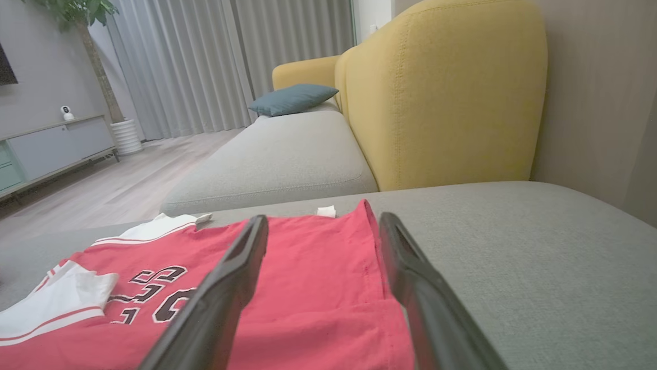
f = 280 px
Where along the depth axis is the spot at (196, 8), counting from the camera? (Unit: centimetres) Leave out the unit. 326.3
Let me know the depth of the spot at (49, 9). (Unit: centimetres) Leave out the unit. 244.3
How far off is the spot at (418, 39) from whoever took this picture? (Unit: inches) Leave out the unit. 19.8
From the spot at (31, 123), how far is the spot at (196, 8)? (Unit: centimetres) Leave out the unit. 210.5
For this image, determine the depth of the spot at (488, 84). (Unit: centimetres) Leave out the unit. 51.0
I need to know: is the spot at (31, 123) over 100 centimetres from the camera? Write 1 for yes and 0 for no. 1
